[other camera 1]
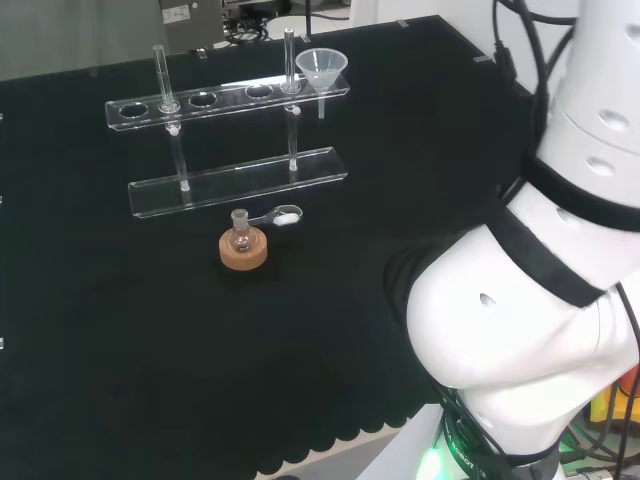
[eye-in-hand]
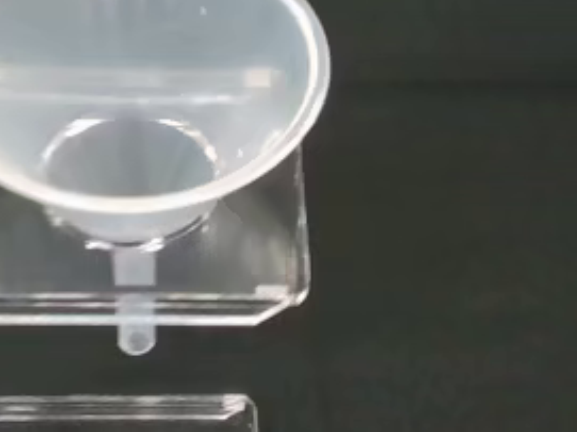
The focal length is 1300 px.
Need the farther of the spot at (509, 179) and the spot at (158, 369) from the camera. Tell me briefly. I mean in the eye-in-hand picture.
The spot at (509, 179), by depth.
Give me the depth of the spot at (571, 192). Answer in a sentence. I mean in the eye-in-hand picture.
Its depth is about 57.8 centimeters.
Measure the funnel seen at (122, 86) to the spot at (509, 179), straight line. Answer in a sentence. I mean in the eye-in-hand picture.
It comes to 29.1 centimeters.
